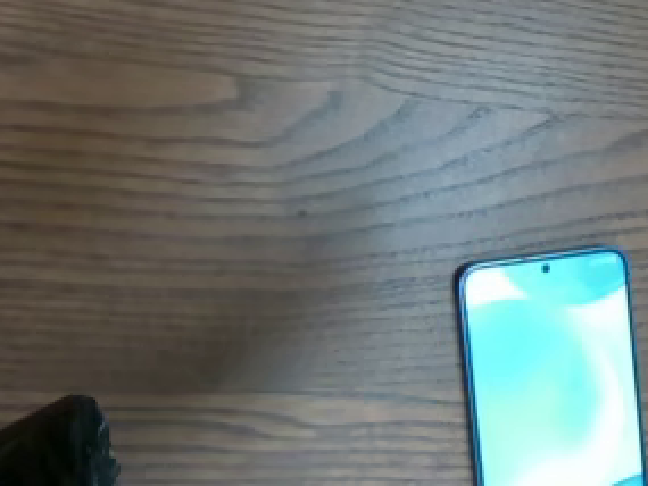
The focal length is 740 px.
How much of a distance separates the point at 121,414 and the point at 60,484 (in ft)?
0.706

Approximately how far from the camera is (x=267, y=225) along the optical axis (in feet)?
0.984

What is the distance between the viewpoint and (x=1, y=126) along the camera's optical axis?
0.291m

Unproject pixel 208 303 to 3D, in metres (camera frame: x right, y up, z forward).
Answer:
(-0.042, -0.022, 0.301)

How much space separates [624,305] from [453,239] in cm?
7.9

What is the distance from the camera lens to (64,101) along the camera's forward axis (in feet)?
0.958

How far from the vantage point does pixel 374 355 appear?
307 millimetres

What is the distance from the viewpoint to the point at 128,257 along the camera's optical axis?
0.978ft

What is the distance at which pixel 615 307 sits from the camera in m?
0.301

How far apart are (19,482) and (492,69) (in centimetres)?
25.6

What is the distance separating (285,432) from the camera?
0.307m

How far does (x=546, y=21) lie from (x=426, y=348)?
0.487 ft

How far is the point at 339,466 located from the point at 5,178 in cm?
16.7

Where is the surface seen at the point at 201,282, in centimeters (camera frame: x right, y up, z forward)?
(-4.5, -1.5, 30.0)

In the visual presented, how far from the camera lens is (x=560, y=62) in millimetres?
302

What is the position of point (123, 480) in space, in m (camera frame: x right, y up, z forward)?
(-0.072, -0.088, 0.305)

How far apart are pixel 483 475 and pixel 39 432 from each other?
0.248m

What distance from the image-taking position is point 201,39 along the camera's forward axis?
293 millimetres
